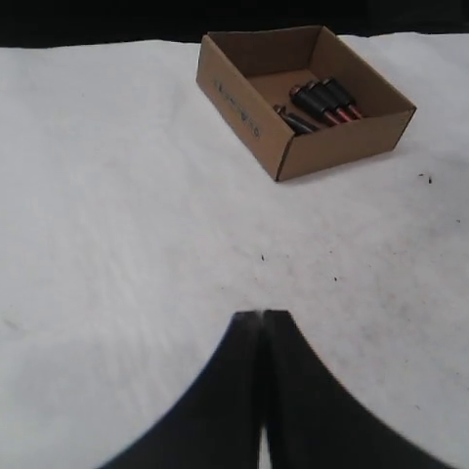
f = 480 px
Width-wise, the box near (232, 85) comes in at 17.6 cm.
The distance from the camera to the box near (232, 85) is 41.6 cm.
